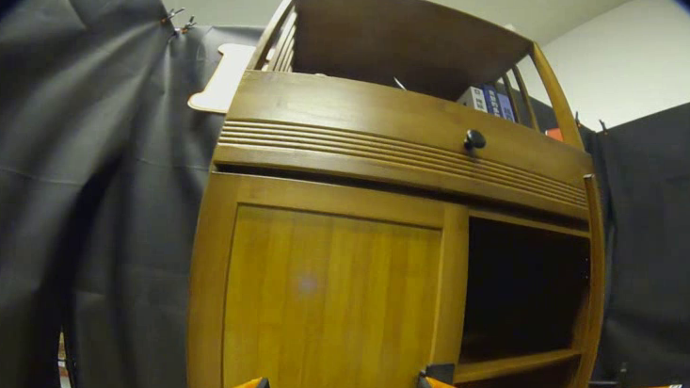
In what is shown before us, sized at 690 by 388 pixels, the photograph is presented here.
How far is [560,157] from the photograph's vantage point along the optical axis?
0.367m

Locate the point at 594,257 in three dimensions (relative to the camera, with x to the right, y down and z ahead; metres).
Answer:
(0.375, 0.085, 0.327)

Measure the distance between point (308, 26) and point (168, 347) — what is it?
910mm

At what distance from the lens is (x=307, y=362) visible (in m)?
0.224

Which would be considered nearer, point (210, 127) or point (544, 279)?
point (544, 279)

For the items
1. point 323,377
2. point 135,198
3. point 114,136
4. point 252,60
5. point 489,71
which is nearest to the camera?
point 323,377

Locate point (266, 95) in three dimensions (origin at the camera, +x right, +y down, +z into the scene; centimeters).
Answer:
(-8.6, -12.9, 31.7)

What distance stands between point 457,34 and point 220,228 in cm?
70.6

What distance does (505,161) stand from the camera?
0.337 meters

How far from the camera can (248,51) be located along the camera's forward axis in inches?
30.76

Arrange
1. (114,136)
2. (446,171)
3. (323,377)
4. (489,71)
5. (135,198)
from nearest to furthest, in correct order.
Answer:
(323,377) < (446,171) < (114,136) < (135,198) < (489,71)

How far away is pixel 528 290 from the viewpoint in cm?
47.6

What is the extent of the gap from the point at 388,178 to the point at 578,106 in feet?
4.904

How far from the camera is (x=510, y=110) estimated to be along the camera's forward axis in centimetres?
63.1

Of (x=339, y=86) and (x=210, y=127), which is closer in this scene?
(x=339, y=86)

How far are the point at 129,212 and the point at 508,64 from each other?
39.76 inches

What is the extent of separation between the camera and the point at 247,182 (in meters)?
0.270

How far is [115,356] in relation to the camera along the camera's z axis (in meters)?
0.419

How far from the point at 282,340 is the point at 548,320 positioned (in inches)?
18.14

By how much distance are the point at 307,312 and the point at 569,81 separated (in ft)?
5.900

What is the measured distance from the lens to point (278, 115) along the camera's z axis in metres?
0.307

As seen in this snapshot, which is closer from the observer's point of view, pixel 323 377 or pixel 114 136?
pixel 323 377

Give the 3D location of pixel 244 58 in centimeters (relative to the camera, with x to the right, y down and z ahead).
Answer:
(-28.6, -46.2, 76.8)
